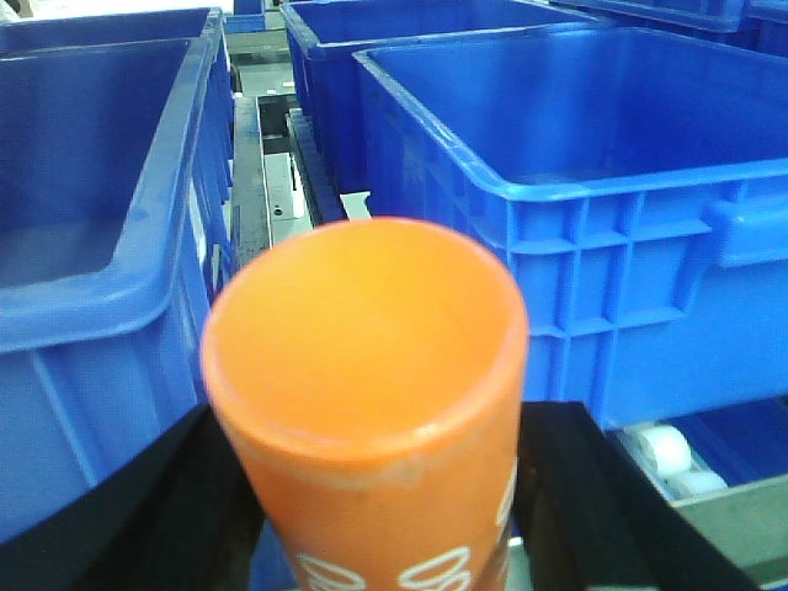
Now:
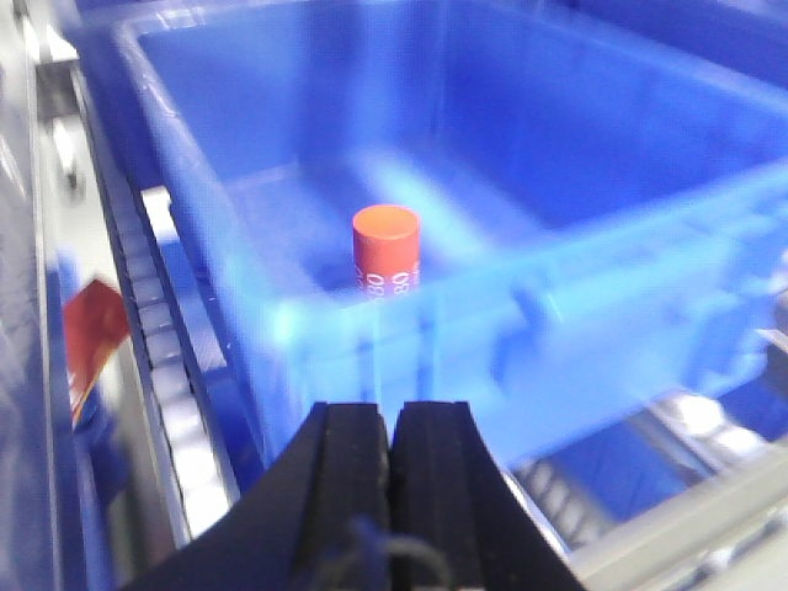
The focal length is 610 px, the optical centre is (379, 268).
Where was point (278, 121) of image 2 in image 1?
[466, 137]
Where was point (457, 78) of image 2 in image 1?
[635, 106]
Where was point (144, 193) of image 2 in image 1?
[343, 197]
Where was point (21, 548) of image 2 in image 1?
hidden
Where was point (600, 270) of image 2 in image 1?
[785, 198]
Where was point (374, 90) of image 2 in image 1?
[554, 115]
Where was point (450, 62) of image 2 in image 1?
[629, 92]
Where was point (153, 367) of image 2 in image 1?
hidden
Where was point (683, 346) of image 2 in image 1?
out of view
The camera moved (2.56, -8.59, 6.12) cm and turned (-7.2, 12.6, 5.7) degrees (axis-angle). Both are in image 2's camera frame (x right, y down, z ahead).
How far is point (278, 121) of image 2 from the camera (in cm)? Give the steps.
Match in image 1: (466, 137)
Lens distortion: small
Corrected for the turn = (466, 137) rotated by (7.2, -12.6, -5.7) degrees = (314, 53)
Shift in y = 53 - 121 = -68 px
Pixels from centre = 53 - 268 = -215 px
Depth = (focal length * move down - pixels from centre * move ahead) / shift = (610 * (-8.59) - (-215) * 6.12) / (-68) = (-5239.9 - (-1315.8)) / (-68) = -3924.1 / (-68) = 57.7 cm
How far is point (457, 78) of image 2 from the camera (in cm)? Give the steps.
Match in image 1: (635, 106)
Lens distortion: small
Corrected for the turn = (635, 106) rotated by (7.2, -12.6, -5.7) degrees = (476, 16)
Shift in y = 16 - 78 = -62 px
Pixels from centre = 16 - 268 = -252 px
Depth = (focal length * move down - pixels from centre * move ahead) / shift = (610 * (-8.59) - (-252) * 6.12) / (-62) = (-5239.9 - (-1542.24)) / (-62) = -3697.66 / (-62) = 59.6 cm
